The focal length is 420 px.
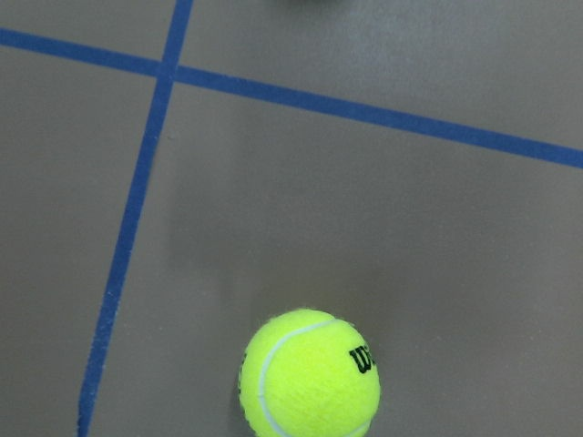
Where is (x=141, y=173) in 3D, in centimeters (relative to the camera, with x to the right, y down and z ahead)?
(-8.3, -2.4, 23.3)

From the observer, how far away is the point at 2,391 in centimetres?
23.5

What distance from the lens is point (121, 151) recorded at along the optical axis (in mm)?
233

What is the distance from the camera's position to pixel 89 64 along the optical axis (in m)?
0.234

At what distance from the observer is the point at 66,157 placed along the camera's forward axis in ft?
0.768

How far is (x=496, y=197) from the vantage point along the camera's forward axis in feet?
0.761

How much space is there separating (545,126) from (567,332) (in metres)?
0.115

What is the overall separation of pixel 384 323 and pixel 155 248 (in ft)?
0.440

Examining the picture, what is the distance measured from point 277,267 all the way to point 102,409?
12.6 centimetres

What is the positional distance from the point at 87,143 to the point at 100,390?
0.453ft

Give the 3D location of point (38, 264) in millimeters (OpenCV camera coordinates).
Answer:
(-142, 27, 235)

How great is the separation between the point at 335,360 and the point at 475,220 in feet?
0.384

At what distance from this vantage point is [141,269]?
234 mm

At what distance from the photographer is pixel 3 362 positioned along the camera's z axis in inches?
9.25

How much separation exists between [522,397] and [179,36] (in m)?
0.276

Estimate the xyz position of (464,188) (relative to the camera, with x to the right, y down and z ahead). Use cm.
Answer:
(9.5, -1.6, 23.2)

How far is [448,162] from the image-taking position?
0.761ft

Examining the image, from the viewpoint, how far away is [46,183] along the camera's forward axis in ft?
0.768
